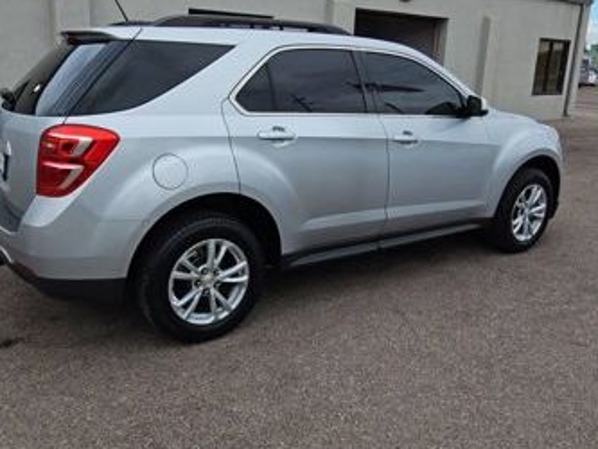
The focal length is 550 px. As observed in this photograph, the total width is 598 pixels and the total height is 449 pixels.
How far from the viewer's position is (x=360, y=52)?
384 centimetres

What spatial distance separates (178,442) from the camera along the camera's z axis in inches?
94.1

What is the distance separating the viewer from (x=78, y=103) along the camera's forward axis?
277 centimetres

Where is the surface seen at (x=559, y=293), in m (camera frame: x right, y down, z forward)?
(1.88, 0.50, 4.11)

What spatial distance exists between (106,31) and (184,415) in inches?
83.7

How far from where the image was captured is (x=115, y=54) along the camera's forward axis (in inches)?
114

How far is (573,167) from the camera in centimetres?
949

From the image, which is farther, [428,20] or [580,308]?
[428,20]

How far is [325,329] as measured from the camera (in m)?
3.43

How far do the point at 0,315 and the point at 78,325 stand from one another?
0.55m

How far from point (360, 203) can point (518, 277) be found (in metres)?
1.55

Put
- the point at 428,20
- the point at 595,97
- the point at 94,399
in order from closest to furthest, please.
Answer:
the point at 94,399
the point at 428,20
the point at 595,97

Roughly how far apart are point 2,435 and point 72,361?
0.62m

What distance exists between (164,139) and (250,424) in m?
1.48

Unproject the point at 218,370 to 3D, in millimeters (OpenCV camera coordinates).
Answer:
(-437, 779, 2934)

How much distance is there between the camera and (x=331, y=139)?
3.49m

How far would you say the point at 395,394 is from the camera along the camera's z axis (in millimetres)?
2813

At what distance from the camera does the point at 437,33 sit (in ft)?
44.8

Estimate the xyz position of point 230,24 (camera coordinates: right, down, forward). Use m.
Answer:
(-0.44, -1.26, 3.41)

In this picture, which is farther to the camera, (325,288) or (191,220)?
(325,288)

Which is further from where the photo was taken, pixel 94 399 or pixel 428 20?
pixel 428 20

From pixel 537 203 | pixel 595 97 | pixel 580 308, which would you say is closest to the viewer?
pixel 580 308

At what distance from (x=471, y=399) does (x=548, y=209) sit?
2.92 meters
